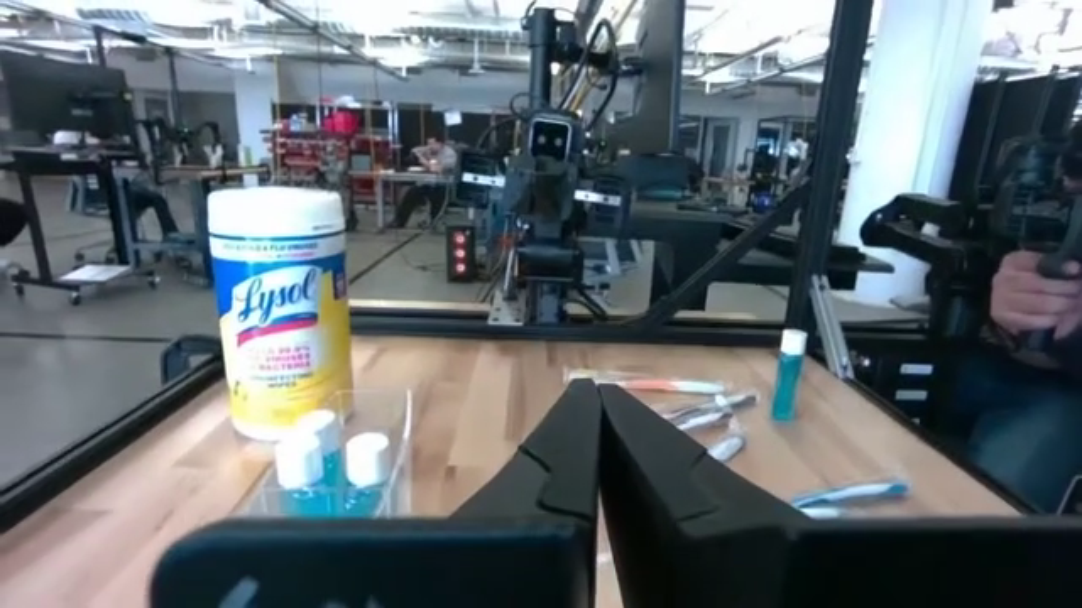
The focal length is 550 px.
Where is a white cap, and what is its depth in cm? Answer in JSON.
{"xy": [369, 445], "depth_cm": 30.6}
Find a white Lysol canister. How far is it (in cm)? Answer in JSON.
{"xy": [276, 225], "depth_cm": 44.2}
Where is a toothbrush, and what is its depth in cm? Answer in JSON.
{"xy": [876, 490], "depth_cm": 44.4}
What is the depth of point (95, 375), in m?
2.526
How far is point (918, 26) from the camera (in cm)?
319.7
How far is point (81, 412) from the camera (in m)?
2.210
